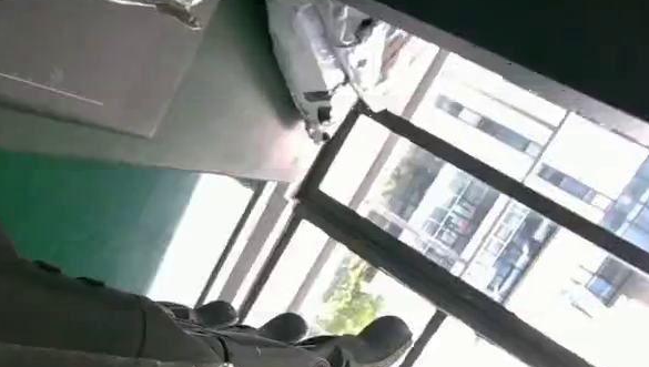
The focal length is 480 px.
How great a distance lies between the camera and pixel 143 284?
0.635 m

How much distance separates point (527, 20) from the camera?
0.249 m

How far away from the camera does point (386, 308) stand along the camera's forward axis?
8.844 ft

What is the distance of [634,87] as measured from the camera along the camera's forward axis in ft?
0.760

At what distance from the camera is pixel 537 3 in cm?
24.7

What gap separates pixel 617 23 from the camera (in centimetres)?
23.5

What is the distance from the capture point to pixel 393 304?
2.689 metres
